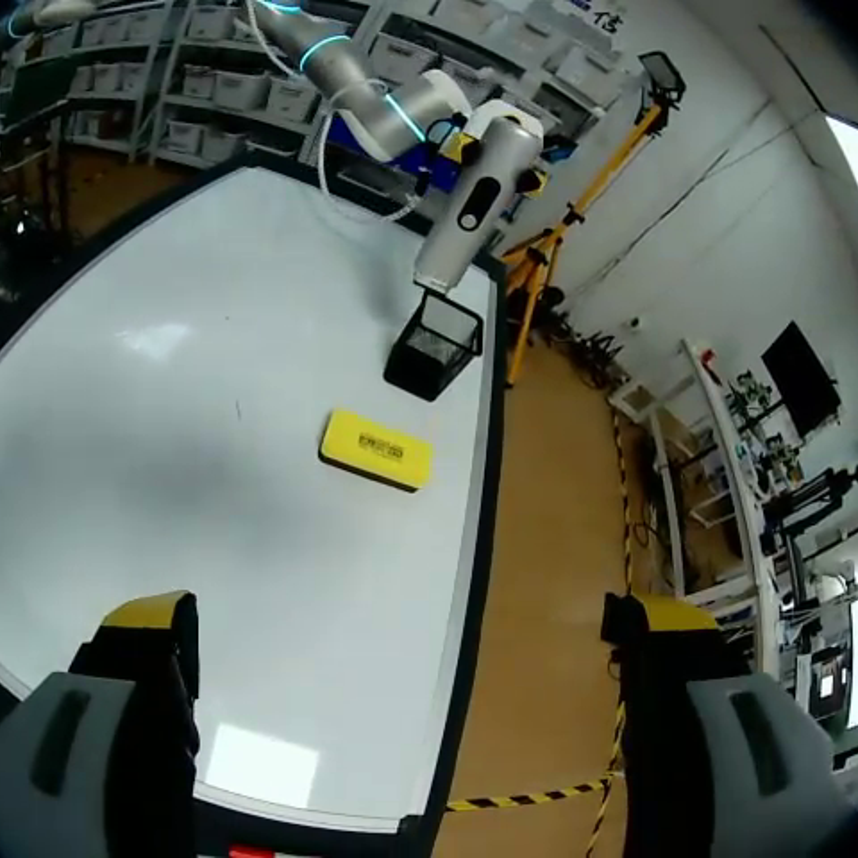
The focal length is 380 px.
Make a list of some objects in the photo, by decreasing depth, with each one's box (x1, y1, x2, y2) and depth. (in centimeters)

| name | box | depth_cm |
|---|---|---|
| yellow tripod | [500, 52, 685, 386] | 175.5 |
| grey storage bin | [200, 125, 245, 164] | 146.9 |
| black mesh pen holder | [384, 290, 483, 402] | 37.6 |
| yellow whiteboard eraser | [318, 409, 433, 492] | 35.1 |

